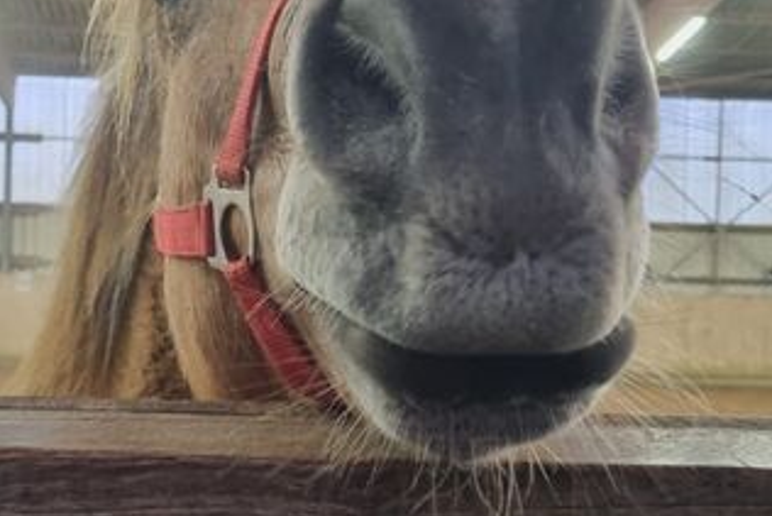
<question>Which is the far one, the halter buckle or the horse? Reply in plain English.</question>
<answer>In terms of distance to the camera, between the halter buckle and the horse the larger belongs to the halter buckle.</answer>
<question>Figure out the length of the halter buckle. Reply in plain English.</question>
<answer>From one end to the other, the halter buckle is roughly 70 mm.</answer>
